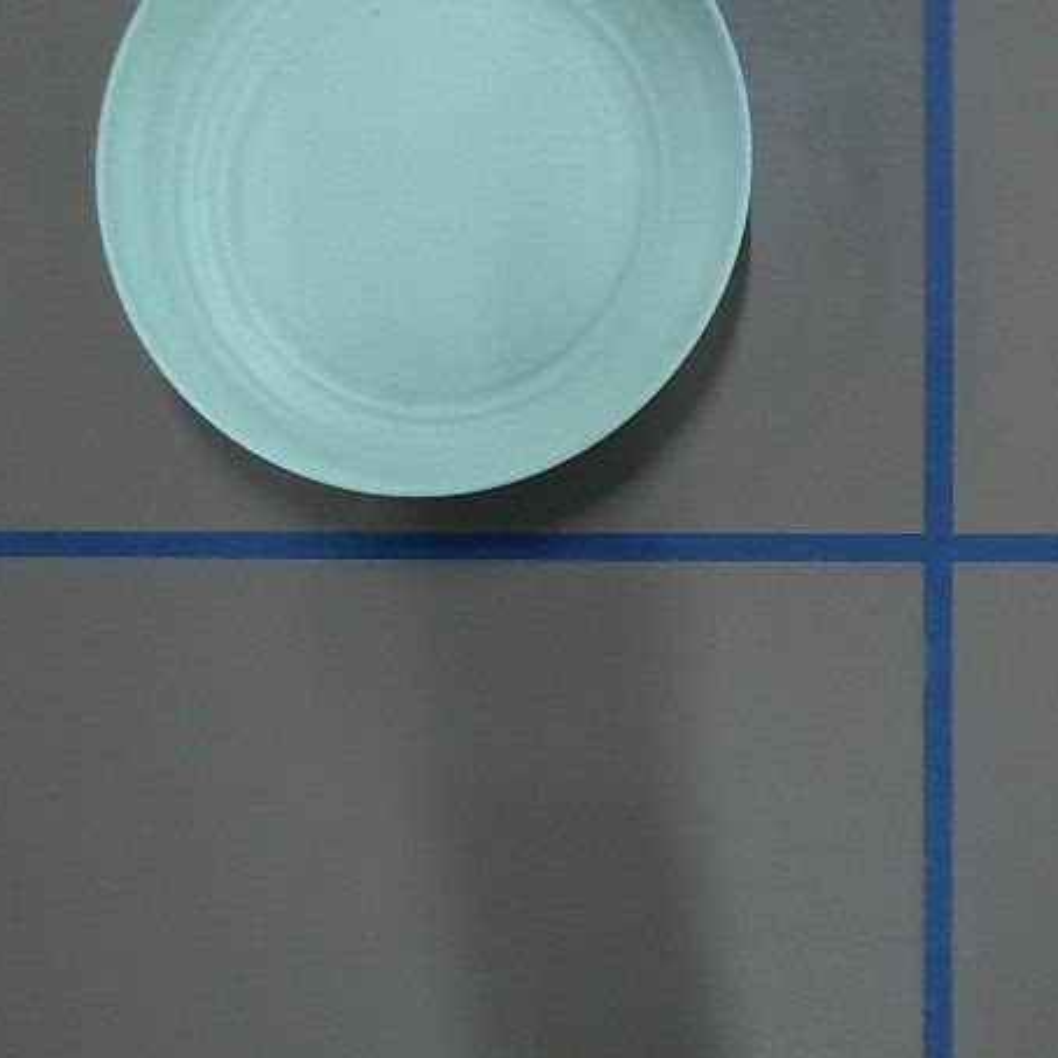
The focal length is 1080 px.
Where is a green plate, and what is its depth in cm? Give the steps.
Pixel: (422, 238)
Opposite edges: (106, 248), (737, 248)
Size in the image = 737 − 106 = 631 px
Physical size ≈ 22.2 cm
Depth = focal length × physical size / size in the image = 1080 × 22.2 / 631 = 38.0 cm
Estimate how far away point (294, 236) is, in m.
0.396
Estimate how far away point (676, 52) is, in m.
0.375
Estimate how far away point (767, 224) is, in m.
0.388
